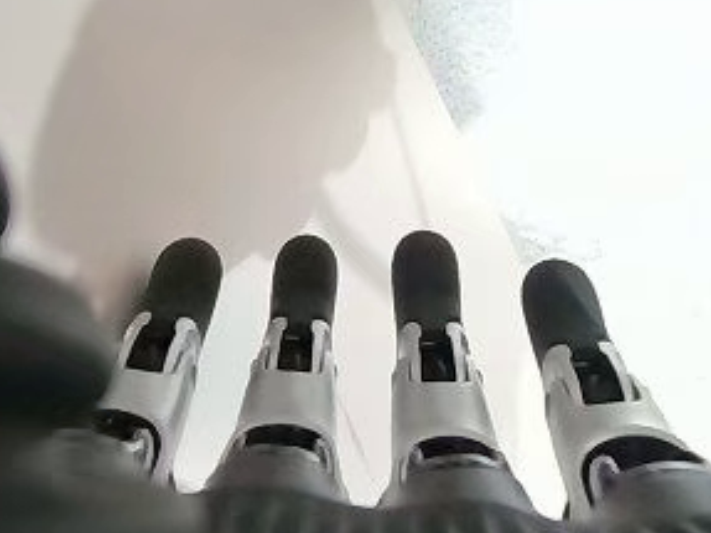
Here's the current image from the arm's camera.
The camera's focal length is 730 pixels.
The distance between the lens and pixel (682, 70) is 20 in.
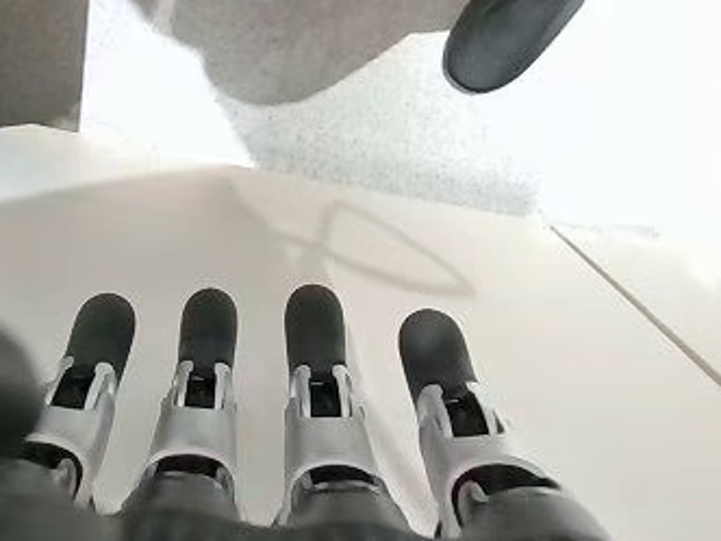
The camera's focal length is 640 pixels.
The distance between the lens and pixel (437, 164) is 22 in.
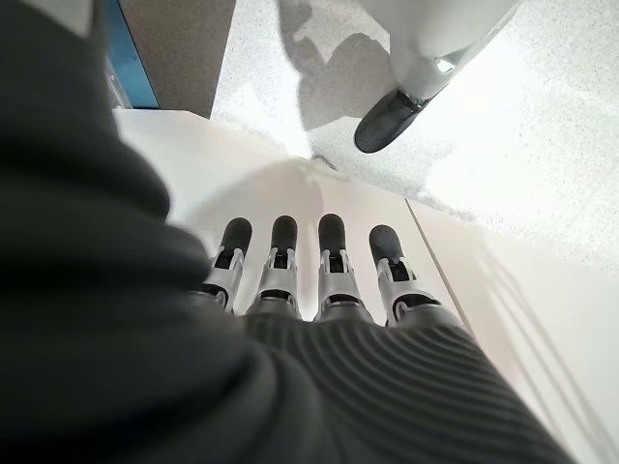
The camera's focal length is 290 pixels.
The distance between the lens and pixel (288, 68) is 20 in.
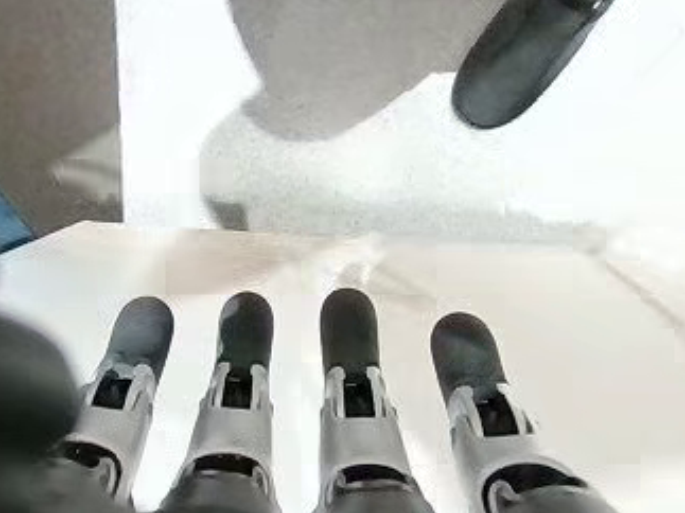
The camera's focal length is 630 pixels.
The distance between the lens and pixel (270, 3) is 21 in.
